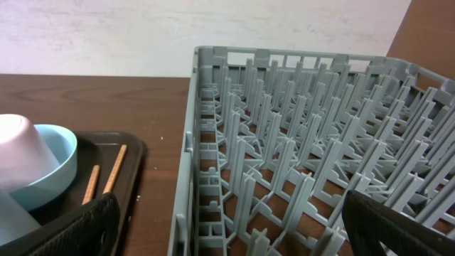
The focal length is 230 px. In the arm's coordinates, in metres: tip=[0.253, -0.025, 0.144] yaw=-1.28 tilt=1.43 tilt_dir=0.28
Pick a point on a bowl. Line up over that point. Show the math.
Bowl: pixel (33, 195)
Spot straight below the gripper: below the image
Error right in the image ≈ -0.197 m
Error up in the image ≈ 0.105 m
Image right, in the arm's axes = (cos(yaw), sin(yaw)) = (cos(-1.28), sin(-1.28)) = (0.287, -0.958)
Image up, in the arm's axes = (-sin(yaw), cos(yaw)) = (0.958, 0.287)
Move = error right * image right + error up * image up = -0.197 * (0.287, -0.958) + 0.105 * (0.958, 0.287) = (0.044, 0.219) m
New position = tip + move = (0.253, -0.025) + (0.044, 0.219) = (0.297, 0.194) m
Length of the move = sqrt(0.044^2 + 0.219^2) = 0.223 m
Lined up already (within 0.02 m)? 0.223 >= 0.02, so no
